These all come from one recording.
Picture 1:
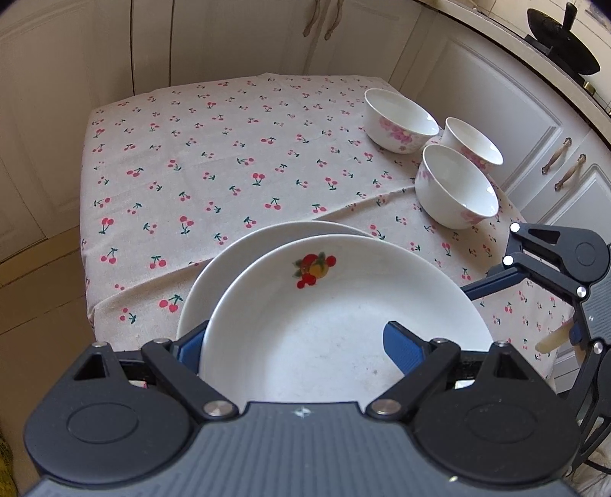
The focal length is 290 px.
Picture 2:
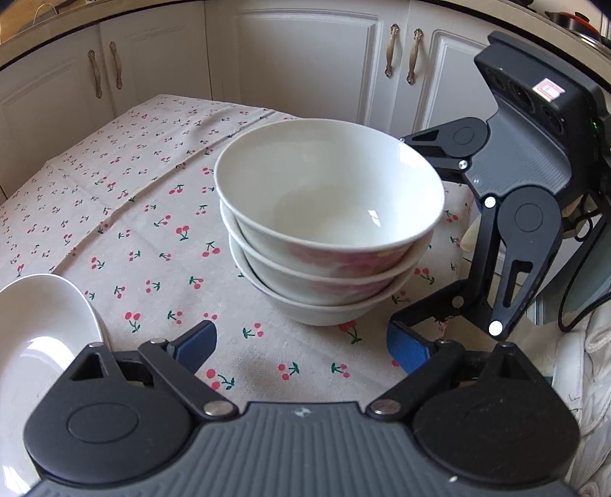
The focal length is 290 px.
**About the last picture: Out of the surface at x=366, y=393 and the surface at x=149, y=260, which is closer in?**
The surface at x=366, y=393

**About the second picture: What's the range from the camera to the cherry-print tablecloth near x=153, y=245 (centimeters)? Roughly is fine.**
About 21 centimetres

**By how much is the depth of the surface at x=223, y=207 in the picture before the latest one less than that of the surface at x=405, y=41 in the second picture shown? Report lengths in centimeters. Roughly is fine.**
23 centimetres

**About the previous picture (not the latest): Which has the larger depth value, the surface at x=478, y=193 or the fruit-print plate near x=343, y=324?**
The surface at x=478, y=193

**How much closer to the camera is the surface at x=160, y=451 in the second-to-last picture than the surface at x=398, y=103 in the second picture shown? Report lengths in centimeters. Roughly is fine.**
56 centimetres

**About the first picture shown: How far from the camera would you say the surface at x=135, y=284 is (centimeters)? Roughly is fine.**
About 18 centimetres

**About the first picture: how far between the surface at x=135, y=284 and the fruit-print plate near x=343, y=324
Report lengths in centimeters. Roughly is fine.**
About 15 centimetres

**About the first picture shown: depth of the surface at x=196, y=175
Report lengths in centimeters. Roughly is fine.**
About 25 centimetres

